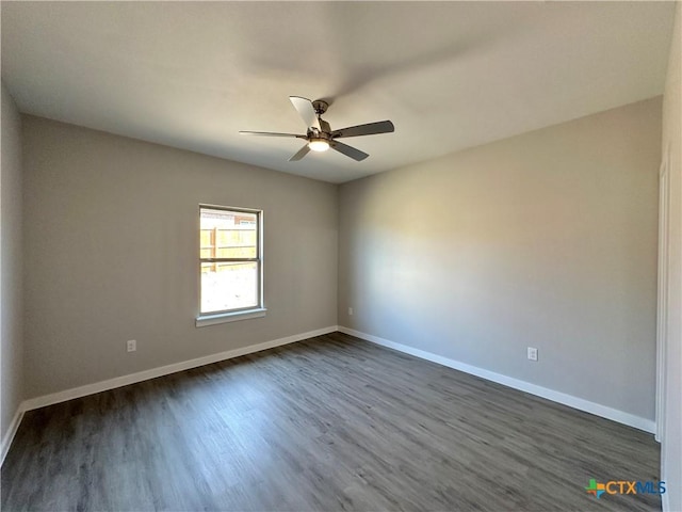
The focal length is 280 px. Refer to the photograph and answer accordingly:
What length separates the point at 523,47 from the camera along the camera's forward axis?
1684 millimetres

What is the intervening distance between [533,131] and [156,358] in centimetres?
469

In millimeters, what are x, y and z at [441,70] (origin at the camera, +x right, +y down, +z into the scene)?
(675, -1239, 1900)

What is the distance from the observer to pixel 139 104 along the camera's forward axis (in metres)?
2.33

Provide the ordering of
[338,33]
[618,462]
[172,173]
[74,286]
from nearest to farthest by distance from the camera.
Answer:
[338,33]
[618,462]
[74,286]
[172,173]

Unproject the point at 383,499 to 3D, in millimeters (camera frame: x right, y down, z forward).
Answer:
(240, 1390, 1619)

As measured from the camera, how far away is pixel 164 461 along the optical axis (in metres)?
1.91

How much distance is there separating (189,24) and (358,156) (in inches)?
57.2

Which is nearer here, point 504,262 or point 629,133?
point 629,133

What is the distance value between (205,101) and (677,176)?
9.95 ft

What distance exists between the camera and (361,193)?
4609 millimetres

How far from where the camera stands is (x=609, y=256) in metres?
2.42

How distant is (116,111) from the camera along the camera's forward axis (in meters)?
2.45

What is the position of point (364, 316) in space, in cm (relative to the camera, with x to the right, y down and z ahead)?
(39, 98, 460)

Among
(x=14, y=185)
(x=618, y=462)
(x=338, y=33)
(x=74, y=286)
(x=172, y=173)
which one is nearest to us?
(x=338, y=33)

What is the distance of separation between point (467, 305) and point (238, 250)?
3.08 meters

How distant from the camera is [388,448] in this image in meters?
2.05

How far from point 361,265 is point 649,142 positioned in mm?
3360

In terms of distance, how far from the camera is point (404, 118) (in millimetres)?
2584

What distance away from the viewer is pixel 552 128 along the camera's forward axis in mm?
2707

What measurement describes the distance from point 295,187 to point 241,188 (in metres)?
0.89

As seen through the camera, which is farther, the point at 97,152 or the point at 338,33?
the point at 97,152
